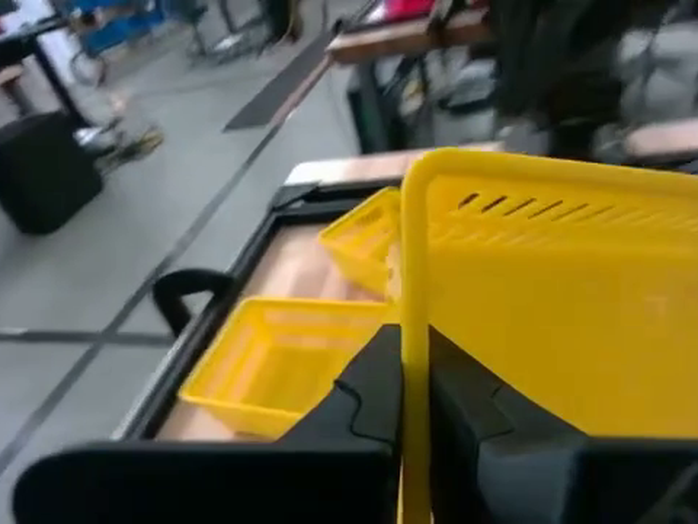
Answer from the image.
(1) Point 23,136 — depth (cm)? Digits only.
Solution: 277.6
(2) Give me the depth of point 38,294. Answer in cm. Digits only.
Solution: 236.8
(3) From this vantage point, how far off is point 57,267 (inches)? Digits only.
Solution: 100.9
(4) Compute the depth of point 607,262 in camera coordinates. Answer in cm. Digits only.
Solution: 16.9
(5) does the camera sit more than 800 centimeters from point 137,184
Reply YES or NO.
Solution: NO
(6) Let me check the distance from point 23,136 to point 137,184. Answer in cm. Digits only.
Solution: 67.0
